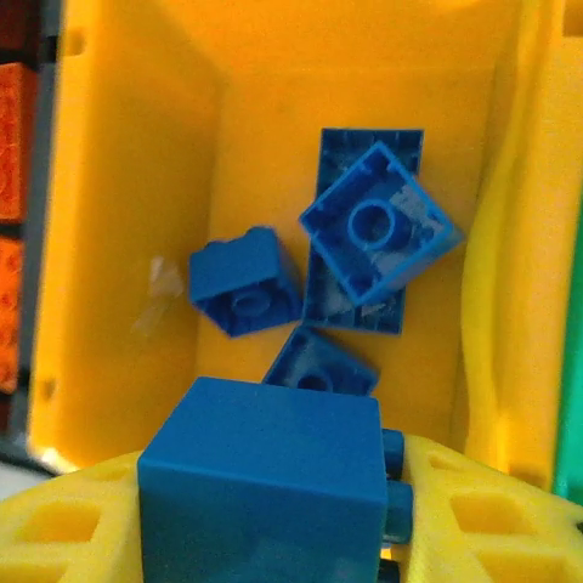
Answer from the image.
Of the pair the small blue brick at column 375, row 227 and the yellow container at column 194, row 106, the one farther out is the yellow container.
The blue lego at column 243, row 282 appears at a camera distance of 15.0 cm.
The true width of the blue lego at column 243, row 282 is 3.6 cm.
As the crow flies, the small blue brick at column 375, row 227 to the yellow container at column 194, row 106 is 7.7 cm.
